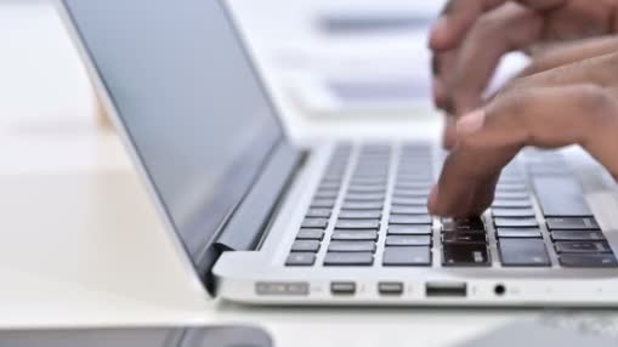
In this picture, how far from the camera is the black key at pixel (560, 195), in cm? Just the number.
59.8
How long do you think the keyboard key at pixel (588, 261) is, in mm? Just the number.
18
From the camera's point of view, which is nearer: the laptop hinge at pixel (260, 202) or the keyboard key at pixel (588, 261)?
keyboard key
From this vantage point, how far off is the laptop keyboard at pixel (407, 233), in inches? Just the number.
20.9
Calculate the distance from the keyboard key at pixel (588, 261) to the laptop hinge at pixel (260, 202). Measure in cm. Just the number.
14.3
